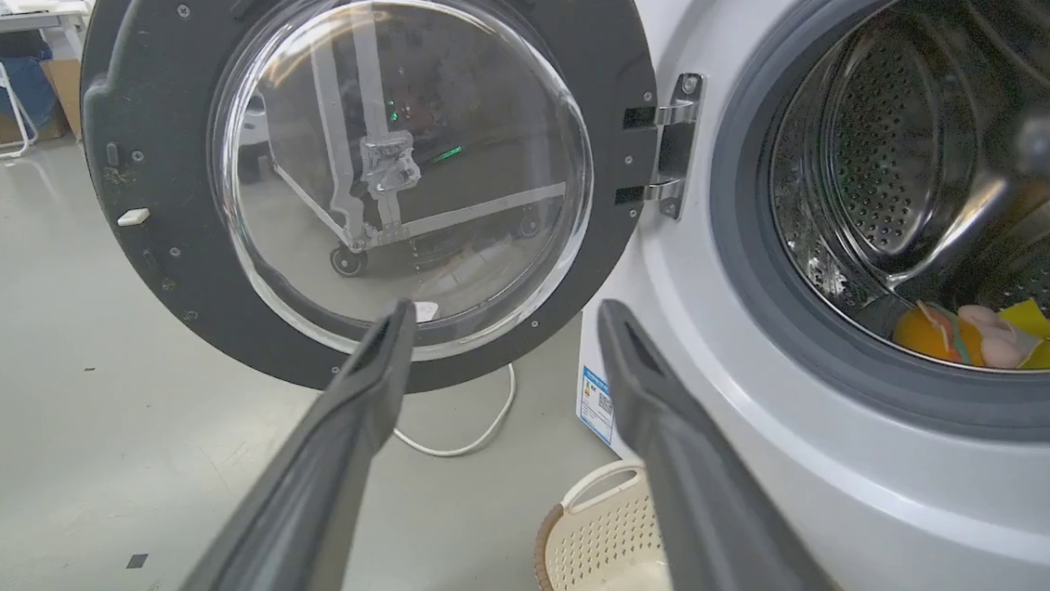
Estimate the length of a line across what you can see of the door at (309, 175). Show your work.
Physical span: about 45.9 cm
Opposite edges: (90, 175), (652, 175)
Span in the image = 652 - 90 = 562 px
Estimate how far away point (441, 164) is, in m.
0.34
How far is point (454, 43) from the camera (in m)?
0.31
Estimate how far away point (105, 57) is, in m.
0.29
